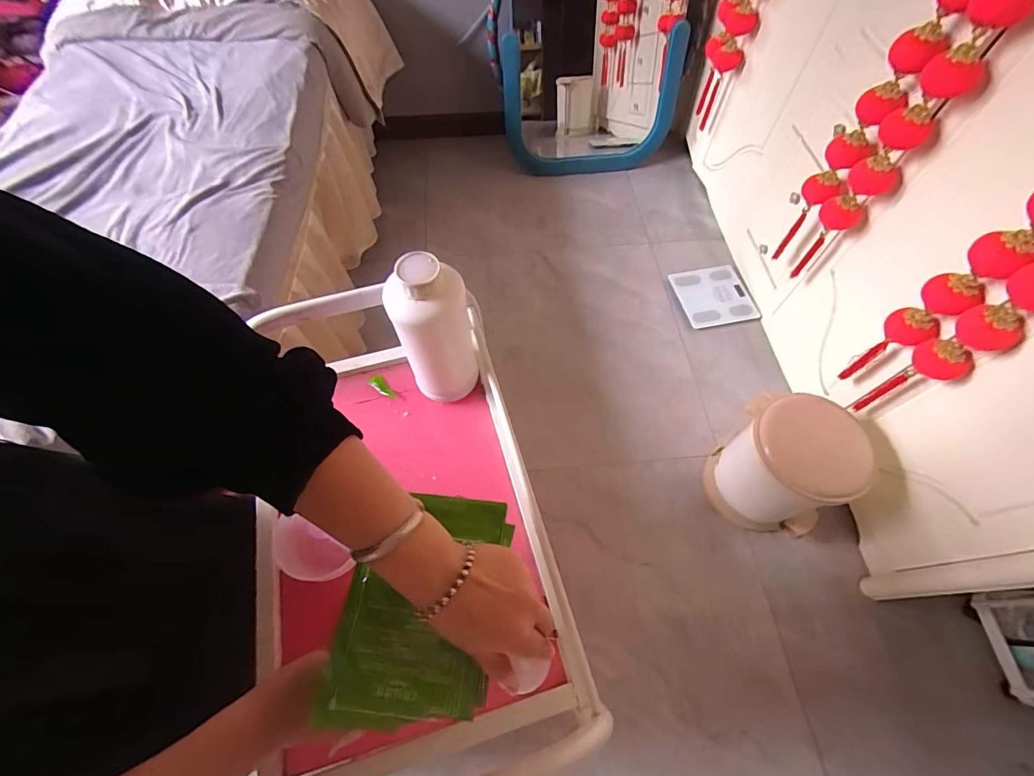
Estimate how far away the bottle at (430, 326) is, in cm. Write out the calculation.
Opposite edges: (405, 254), (466, 396)
Actual span ≈ 19.1 cm
Span in pixels = √((466 − 405)² + (396 − 254)²) = 155 px
Focal length ≈ 440 px
Distance from the camera = focal length × actual span / span in pixels = 440 × 19.1 / 155 = 54.2 cm
